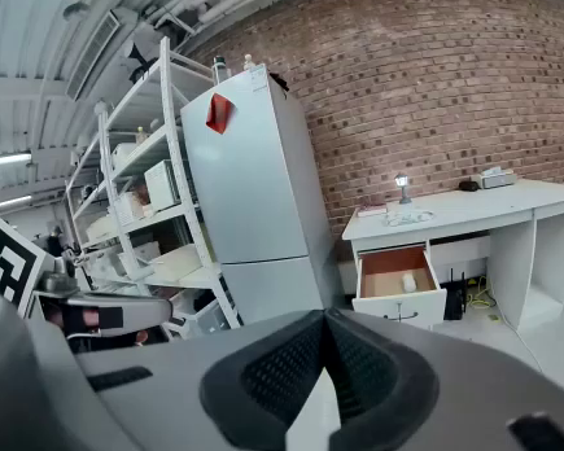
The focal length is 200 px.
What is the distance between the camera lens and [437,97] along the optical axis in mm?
846

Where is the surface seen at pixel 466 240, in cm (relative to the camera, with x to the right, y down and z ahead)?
(112.5, 10.8, 89.3)

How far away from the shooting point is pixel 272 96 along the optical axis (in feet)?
2.37

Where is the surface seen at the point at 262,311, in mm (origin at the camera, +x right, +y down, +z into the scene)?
(-115, 467, 1042)

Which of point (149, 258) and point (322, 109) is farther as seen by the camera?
point (149, 258)

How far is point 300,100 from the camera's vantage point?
1.22m

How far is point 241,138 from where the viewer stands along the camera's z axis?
0.80 metres

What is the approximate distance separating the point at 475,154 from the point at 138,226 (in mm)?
2291

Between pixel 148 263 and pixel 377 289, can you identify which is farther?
pixel 148 263

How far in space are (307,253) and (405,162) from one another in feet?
2.86

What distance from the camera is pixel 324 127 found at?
1.21 metres

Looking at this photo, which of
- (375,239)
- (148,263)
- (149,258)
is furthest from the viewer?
(149,258)

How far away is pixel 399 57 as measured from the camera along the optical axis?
871mm

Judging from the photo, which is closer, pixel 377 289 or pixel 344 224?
pixel 377 289

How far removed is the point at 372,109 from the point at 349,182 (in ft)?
1.67

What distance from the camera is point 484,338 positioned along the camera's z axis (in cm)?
62.5

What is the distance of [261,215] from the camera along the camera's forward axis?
2.834 ft

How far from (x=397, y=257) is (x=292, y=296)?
0.52 m

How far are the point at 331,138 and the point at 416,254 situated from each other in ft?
2.99

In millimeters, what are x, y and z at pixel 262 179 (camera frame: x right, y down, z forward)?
(-84, -190, 814)

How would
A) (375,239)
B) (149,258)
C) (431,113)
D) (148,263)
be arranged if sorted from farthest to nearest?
(149,258) → (148,263) → (431,113) → (375,239)

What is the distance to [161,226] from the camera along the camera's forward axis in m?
2.33

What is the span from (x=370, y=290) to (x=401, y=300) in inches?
10.53
